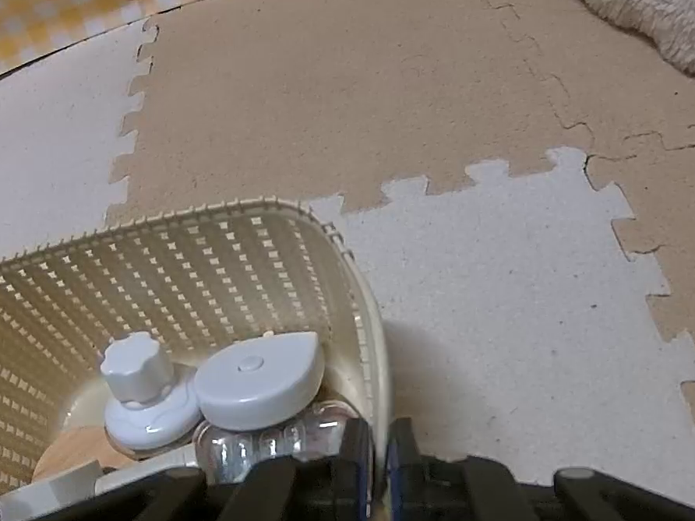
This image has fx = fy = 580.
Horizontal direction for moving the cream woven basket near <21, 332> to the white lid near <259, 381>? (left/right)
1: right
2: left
1
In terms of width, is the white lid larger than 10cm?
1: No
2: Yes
1
